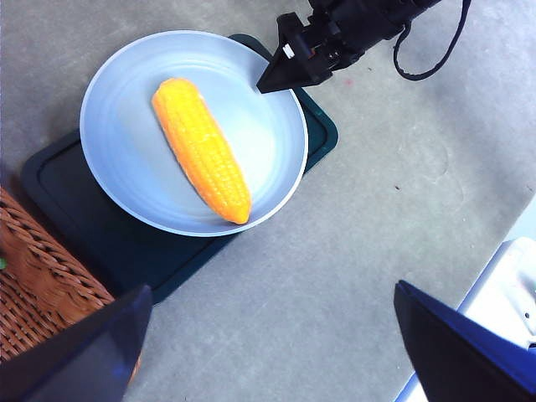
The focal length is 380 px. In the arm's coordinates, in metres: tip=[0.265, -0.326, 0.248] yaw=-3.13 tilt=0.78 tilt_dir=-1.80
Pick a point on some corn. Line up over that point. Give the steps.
Corn: pixel (202, 148)
Spot straight below the gripper: (216, 335)
Offset right in the picture ≈ -0.025 m
Offset up in the picture ≈ 0.147 m
Picture right, in the arm's axes = (cos(yaw), sin(yaw)) = (cos(-3.13), sin(-3.13)) = (-1.000, -0.012)
Picture up, in the arm's axes = (-sin(yaw), cos(yaw)) = (0.012, -1.000)
Move = offset right × picture right + offset up × picture up = -0.025 × (-1.000, -0.012) + 0.147 × (0.012, -1.000) = (0.027, -0.147) m
Target = tip + move = (0.265, -0.326) + (0.027, -0.147) = (0.292, -0.473) m
Distance to move = √(0.027² + (-0.147)²) = 0.149 m
Lined up already (within 0.02 m)? 0.149 ≥ 0.02, so no
